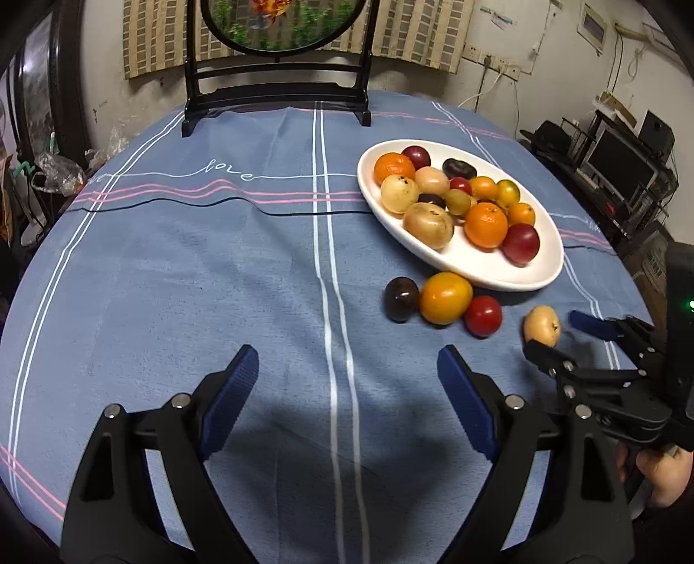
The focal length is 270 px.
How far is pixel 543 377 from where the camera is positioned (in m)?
0.165

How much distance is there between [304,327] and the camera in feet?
0.561

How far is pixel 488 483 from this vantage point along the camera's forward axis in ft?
0.136

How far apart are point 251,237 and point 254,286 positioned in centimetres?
4.6

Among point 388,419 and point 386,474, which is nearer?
point 386,474

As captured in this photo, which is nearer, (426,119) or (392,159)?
(392,159)

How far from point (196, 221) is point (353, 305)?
6.46 inches

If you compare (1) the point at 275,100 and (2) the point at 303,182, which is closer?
(2) the point at 303,182

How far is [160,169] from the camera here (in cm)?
27.7

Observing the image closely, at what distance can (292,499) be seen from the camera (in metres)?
0.103

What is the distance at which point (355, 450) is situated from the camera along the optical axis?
13.0 cm

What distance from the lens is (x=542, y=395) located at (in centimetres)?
15.5

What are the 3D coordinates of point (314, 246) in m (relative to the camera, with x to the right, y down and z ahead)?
(-0.028, -0.025, 0.229)

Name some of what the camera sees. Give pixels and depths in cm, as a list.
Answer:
- red fruit (483, 316): 17.2 cm
- dark plum (401, 299): 18.0 cm
- tabletop (173, 269): 18.9 cm
- dark wooden stand (277, 91): 41.7 cm
- yellow-orange fruit (446, 297): 17.3 cm

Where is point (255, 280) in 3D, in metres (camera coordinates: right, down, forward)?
(-0.067, 0.003, 0.188)

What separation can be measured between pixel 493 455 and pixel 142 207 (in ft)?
1.125

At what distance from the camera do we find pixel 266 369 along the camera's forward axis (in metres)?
0.155
